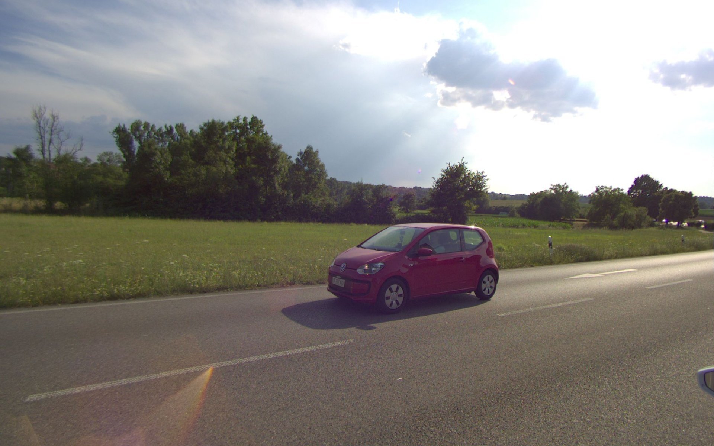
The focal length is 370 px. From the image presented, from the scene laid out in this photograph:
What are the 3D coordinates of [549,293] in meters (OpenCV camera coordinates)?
(4.05, 1.39, 7.83)

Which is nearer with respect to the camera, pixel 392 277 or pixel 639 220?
pixel 392 277

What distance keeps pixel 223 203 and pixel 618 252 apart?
3653cm

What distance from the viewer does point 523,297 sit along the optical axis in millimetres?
7229

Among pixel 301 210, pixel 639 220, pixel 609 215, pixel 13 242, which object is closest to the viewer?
pixel 13 242

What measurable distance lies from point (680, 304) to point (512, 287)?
296 centimetres

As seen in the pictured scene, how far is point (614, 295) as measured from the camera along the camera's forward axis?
767 centimetres

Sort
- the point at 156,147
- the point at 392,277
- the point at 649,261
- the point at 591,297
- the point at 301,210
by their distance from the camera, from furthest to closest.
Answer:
the point at 301,210 → the point at 156,147 → the point at 649,261 → the point at 591,297 → the point at 392,277

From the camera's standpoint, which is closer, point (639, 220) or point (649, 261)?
point (649, 261)

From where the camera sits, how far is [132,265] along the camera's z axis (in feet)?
26.2

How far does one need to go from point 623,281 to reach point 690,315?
11.6 ft

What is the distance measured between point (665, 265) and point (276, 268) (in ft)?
46.7

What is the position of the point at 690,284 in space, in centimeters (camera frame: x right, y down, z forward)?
(855, 147, 948)

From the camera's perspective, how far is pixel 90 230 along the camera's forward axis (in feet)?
47.7

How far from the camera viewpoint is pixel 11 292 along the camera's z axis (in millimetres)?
6263

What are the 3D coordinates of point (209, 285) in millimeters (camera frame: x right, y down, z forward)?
(-3138, 1207, 7642)

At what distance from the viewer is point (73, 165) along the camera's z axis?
34.7 meters

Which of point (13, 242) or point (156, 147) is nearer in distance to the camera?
point (13, 242)

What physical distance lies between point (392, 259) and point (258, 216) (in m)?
36.5

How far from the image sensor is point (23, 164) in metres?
46.1

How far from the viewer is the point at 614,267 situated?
12.5 meters

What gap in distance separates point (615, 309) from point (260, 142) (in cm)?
4138

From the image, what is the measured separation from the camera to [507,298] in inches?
285
